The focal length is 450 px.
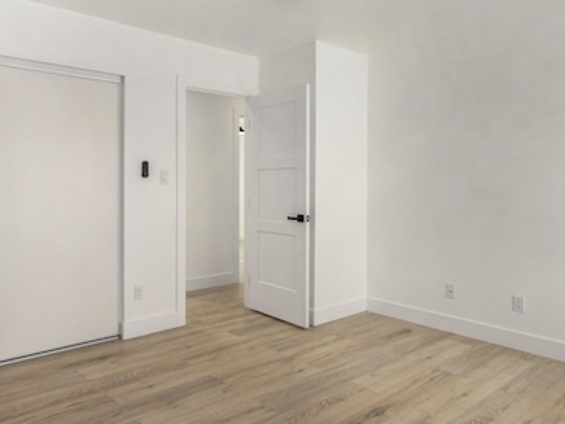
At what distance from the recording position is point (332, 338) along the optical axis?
3906 millimetres

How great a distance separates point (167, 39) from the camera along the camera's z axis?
3.81 m

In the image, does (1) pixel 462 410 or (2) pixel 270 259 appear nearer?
(1) pixel 462 410

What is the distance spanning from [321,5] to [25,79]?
7.23ft

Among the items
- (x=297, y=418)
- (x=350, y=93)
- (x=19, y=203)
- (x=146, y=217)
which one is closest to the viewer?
(x=297, y=418)

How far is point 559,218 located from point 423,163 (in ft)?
3.78

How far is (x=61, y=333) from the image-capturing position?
3.37m

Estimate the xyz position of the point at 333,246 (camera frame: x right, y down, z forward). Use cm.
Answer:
(46, 32, 435)

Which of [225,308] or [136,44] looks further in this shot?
[225,308]

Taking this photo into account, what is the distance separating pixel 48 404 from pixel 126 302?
117 cm

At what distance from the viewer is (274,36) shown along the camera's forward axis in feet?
12.8

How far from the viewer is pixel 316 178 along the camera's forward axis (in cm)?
412

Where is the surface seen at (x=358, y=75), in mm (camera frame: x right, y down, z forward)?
(733, -1368, 4542)

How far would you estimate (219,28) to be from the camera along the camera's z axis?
3656 millimetres

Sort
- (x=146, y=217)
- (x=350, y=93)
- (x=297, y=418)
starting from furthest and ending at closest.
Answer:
(x=350, y=93), (x=146, y=217), (x=297, y=418)

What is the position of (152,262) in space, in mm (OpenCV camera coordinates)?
(-1137, 431, 3853)

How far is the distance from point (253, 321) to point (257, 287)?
38cm

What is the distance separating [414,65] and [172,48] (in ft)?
7.26

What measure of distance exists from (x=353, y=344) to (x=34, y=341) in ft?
8.03

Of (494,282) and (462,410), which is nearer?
(462,410)

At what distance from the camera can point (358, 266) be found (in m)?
4.66

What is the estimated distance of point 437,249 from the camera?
4.23 m

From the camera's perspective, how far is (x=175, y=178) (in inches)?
156
